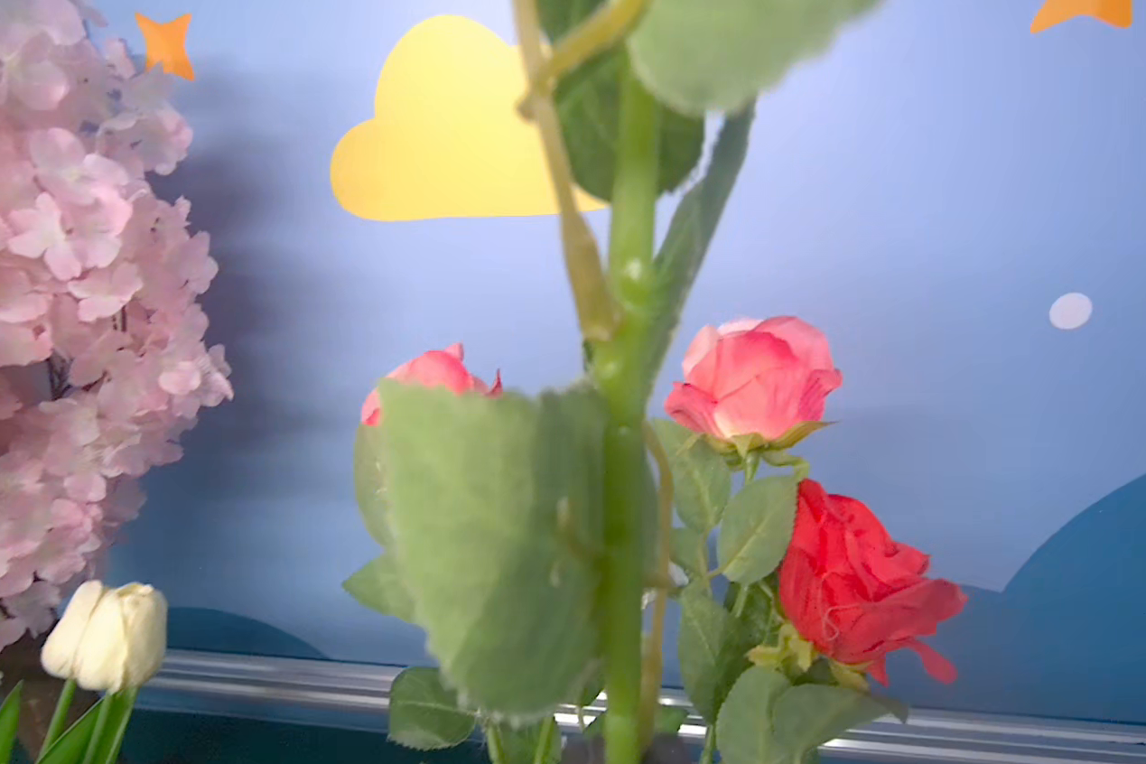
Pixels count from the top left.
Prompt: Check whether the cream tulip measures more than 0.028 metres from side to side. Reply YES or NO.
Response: YES

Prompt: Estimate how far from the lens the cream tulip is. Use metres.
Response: 0.290 metres

